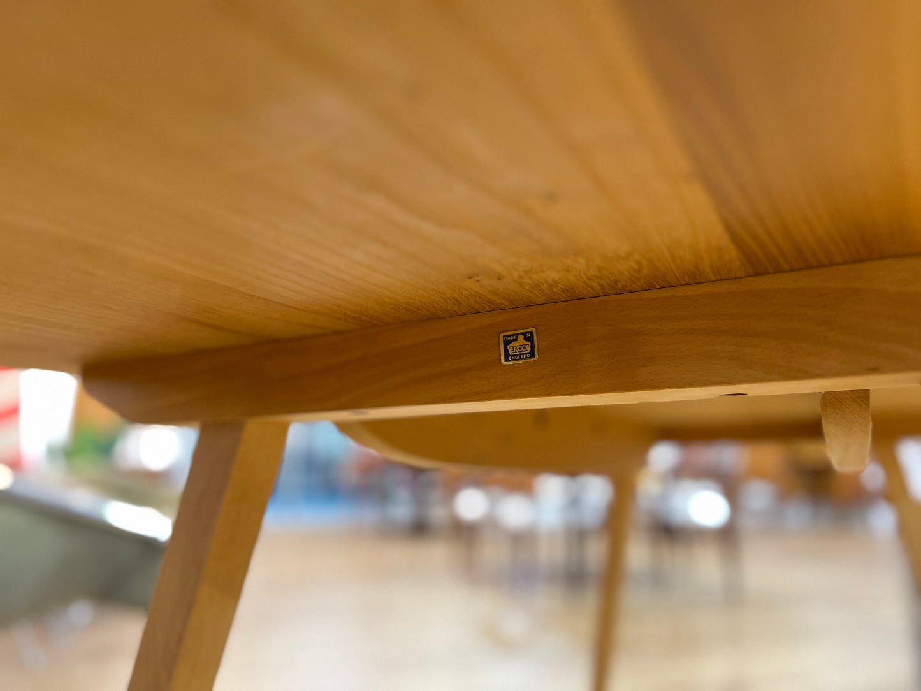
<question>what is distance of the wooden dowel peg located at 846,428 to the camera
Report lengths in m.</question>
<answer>0.599 m</answer>
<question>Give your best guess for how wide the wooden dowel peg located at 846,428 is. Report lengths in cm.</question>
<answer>3.3 cm</answer>
